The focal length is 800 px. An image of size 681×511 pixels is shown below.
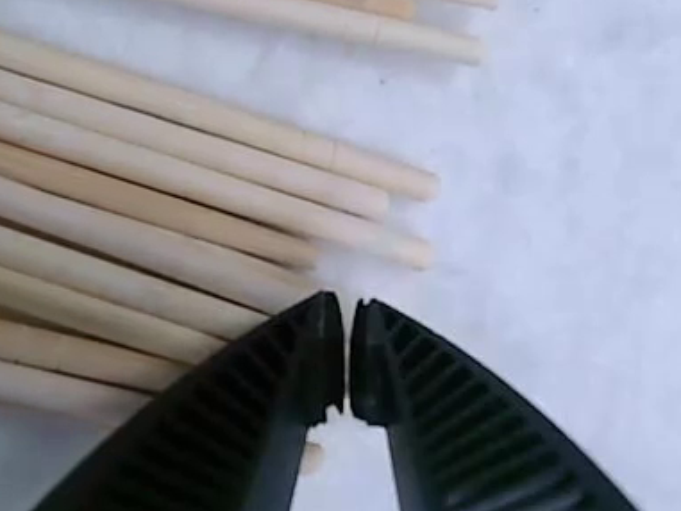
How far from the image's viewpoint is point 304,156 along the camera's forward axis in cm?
16.0

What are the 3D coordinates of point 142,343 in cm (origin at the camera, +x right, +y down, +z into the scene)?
(-3.5, 1.6, 14.9)

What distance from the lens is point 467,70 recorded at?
0.170 meters

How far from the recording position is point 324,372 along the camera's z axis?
5.13 inches

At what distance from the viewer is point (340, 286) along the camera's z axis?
0.532 ft

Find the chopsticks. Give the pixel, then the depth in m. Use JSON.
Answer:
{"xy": [83, 156], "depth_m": 0.151}

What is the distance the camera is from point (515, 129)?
6.76 inches

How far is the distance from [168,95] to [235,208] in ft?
0.081

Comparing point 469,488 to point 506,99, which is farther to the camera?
point 506,99

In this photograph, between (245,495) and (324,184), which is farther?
(324,184)

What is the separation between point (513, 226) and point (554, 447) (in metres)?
0.078

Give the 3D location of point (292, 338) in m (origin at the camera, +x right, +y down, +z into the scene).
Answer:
(-0.008, 0.013, 0.130)

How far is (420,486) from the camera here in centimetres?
9.6

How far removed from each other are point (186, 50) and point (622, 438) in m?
0.122

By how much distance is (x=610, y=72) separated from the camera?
176 mm

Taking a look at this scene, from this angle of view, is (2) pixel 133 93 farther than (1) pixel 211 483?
Yes

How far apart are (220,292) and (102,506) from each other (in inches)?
2.47

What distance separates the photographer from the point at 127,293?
14.9 cm
